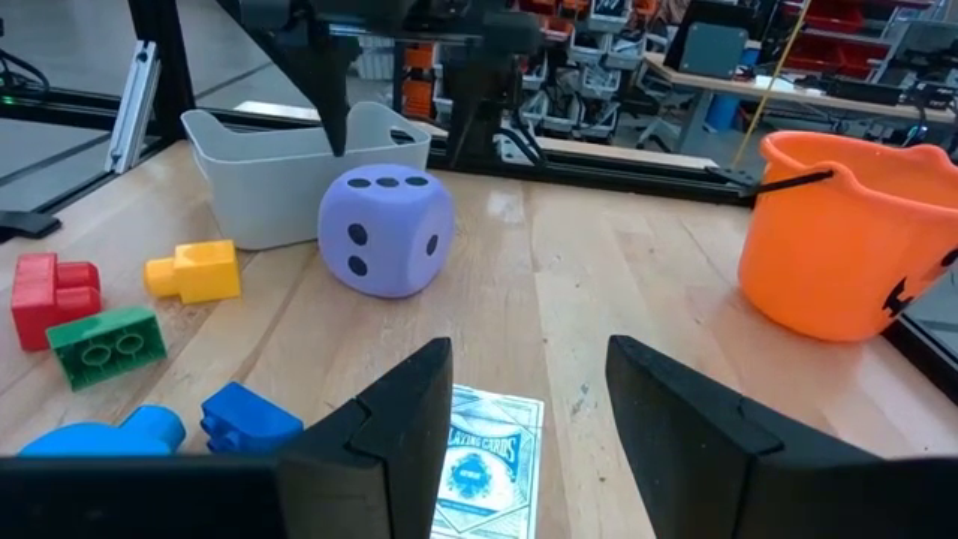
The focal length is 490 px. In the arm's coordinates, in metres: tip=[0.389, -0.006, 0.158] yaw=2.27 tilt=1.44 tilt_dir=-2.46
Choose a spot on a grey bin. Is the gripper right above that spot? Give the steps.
Grey bin: at (270, 177)
Spot straight below the gripper: below the image
Gap right in the image: about -0.166 m
Gap up in the image: about 0.272 m
Image right, in the arm's axes = (cos(yaw), sin(yaw)) = (cos(2.27), sin(2.27)) = (-0.644, 0.765)
Image up, in the arm's axes = (-sin(yaw), cos(yaw)) = (-0.765, -0.644)
Move = gap right * image right + gap up * image up = -0.166 * (-0.644, 0.765) + 0.272 * (-0.765, -0.644) = (-0.101, -0.302) m
New position = tip + move = (0.389, -0.006) + (-0.101, -0.302) = (0.288, -0.308) m
Distance to move = sqrt((-0.101)^2 + (-0.302)^2) = 0.318 m
Lined up (within 0.02 m)? 0.318 >= 0.02, so no
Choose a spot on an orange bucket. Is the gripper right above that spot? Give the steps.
Orange bucket: at (855, 226)
Spot straight below the gripper: below the image
Gap right in the image: about 0.246 m
Gap up in the image: about 0.212 m
Image right, in the arm's axes = (cos(yaw), sin(yaw)) = (cos(2.27), sin(2.27)) = (-0.644, 0.765)
Image up, in the arm's axes = (-sin(yaw), cos(yaw)) = (-0.765, -0.644)
Move = gap right * image right + gap up * image up = 0.246 * (-0.644, 0.765) + 0.212 * (-0.765, -0.644) = (-0.321, 0.052) m
New position = tip + move = (0.389, -0.006) + (-0.321, 0.052) = (0.068, 0.046) m
Distance to move = sqrt((-0.321)^2 + 0.052^2) = 0.325 m
Lined up (within 0.02 m)? 0.325 >= 0.02, so no
